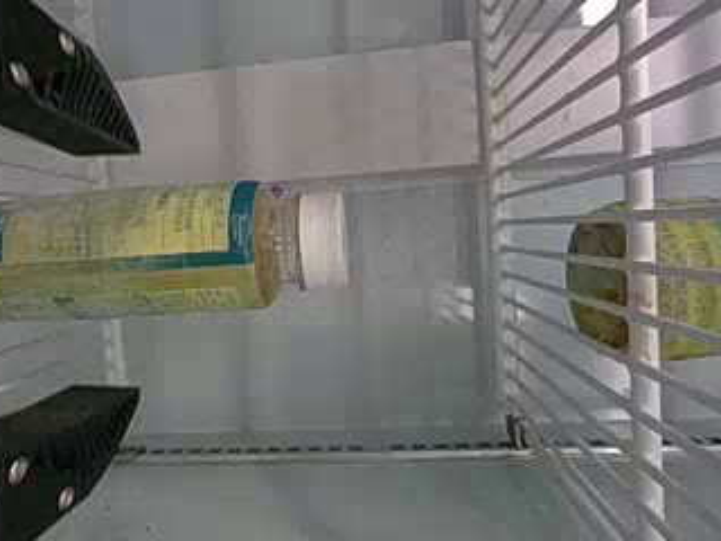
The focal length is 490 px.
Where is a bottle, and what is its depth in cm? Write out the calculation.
Pixel: (136, 251)
Edges: (130, 190), (137, 314)
Size in the image = √((137 − 130)² + (314 − 190)²) = 124 px
True size ≈ 5.2 cm
Distance = focal length × true size ÷ size in the image = 490 × 5.2 ÷ 124 = 20.5 cm
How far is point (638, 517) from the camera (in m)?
0.182
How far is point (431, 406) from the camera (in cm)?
36.1
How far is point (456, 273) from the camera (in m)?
0.353
